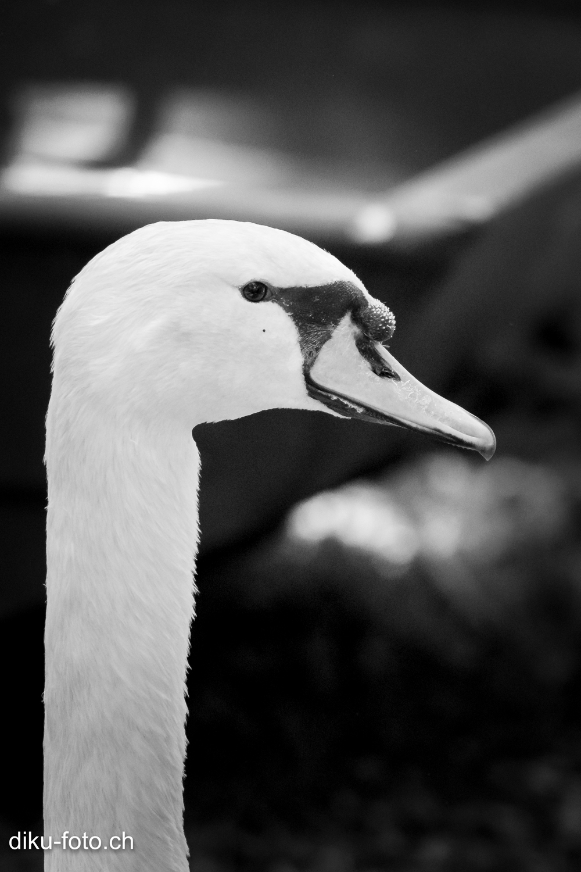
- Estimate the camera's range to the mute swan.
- 23.0 inches
